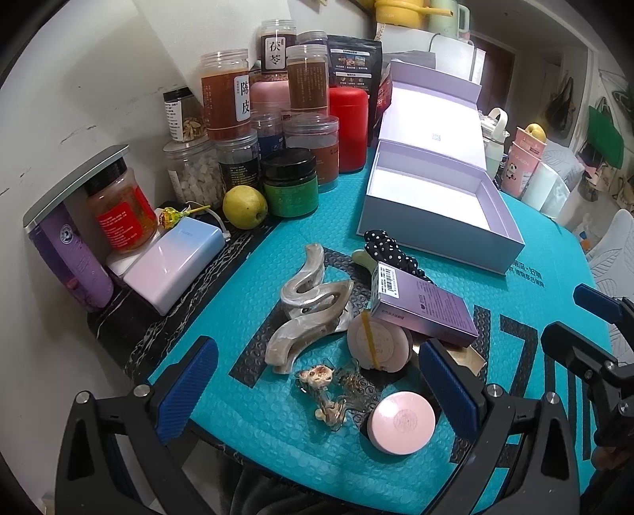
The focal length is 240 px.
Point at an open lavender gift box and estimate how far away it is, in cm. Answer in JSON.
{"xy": [436, 198], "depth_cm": 36.9}
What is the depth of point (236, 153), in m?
0.273
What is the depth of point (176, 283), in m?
0.219
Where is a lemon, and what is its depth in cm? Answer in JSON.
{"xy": [244, 206], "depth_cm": 27.3}
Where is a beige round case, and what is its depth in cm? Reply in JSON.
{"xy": [377, 343], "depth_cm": 17.1}
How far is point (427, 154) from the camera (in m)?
0.383
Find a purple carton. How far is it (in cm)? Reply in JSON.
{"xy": [424, 307], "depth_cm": 15.8}
